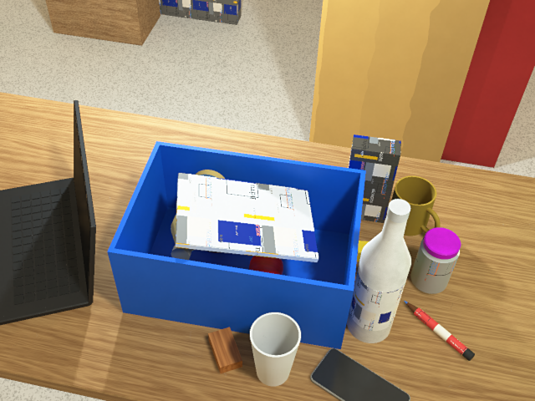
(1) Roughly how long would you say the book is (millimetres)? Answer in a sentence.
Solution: The estimate for the length of the book is 232 millimetres.
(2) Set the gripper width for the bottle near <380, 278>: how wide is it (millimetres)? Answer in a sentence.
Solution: Width-wise, the bottle near <380, 278> comes in at 73 millimetres.
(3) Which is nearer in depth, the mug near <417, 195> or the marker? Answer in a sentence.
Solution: Between the mug near <417, 195> and the marker, the one closer to the camera is the marker.
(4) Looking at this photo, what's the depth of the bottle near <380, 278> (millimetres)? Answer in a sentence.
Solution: The camera depth at the bottle near <380, 278> is 942 millimetres.
